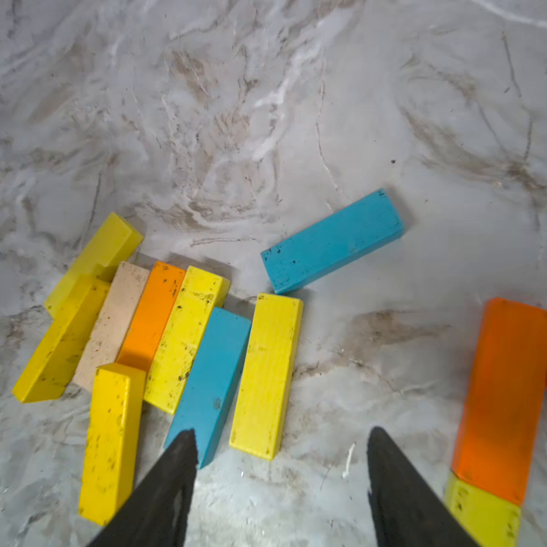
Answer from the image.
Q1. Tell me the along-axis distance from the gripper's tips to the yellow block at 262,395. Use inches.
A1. 2.9 inches

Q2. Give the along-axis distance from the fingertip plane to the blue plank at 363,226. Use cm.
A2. 12.3 centimeters

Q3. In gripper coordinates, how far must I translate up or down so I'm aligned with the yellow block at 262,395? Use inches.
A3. down by 2.3 inches

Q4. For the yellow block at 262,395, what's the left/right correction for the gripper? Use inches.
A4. left by 0.5 inches

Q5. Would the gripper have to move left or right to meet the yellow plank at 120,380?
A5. left

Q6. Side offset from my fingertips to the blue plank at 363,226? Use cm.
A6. right by 4.9 centimeters

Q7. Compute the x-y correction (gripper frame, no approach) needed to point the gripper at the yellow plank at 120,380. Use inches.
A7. left by 4.1 inches / down by 2.3 inches

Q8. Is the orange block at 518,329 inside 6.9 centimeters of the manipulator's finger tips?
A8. nope

